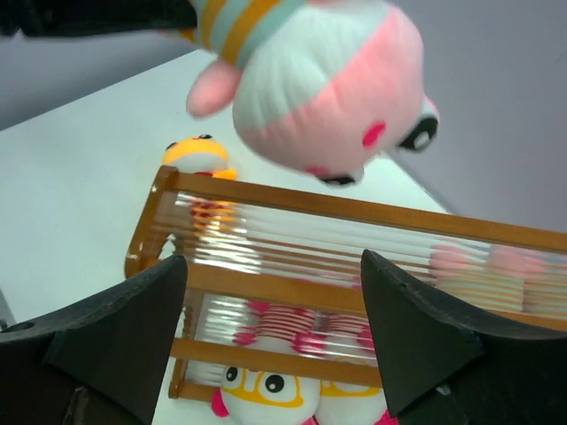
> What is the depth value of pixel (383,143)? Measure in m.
0.195
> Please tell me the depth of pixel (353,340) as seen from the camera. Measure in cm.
44.2
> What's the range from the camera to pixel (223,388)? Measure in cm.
43.5
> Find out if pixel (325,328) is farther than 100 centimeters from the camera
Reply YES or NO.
NO
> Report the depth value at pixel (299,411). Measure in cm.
39.6
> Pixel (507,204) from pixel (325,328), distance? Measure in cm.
36.6
